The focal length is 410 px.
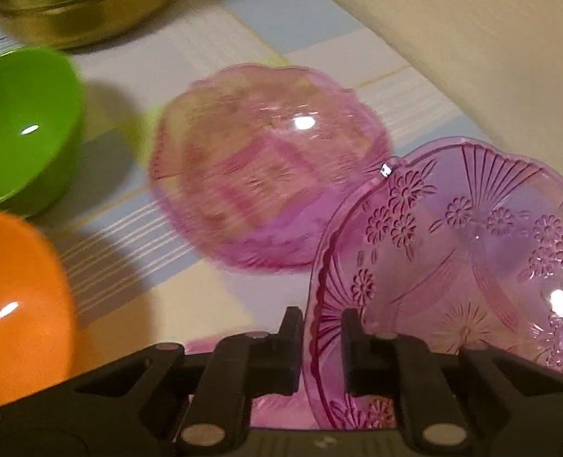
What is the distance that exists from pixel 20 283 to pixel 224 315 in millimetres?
151

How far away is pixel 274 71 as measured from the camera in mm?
332

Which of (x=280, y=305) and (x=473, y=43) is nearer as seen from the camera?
(x=280, y=305)

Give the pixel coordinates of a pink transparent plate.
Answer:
[269, 165]

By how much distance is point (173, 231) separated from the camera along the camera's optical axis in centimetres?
31.0

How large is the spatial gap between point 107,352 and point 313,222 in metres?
0.183

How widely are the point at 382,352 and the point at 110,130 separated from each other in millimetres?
327

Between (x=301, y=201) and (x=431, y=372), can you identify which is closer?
(x=431, y=372)

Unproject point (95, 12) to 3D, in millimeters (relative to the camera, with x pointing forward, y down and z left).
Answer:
(324, -200, 182)

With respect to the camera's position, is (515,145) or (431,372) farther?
(515,145)

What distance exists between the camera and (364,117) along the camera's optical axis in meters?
0.320

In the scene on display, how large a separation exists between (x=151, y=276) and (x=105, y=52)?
0.254 meters

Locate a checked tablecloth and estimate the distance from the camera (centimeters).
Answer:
(245, 32), 41.0 centimeters

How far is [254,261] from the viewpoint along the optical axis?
28.1cm

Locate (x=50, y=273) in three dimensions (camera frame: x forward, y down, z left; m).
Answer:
(0.216, 0.027, 0.137)

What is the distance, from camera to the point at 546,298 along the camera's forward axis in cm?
18.8

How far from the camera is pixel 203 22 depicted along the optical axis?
41.3cm

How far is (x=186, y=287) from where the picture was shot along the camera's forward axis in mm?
293

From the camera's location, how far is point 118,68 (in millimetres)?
376
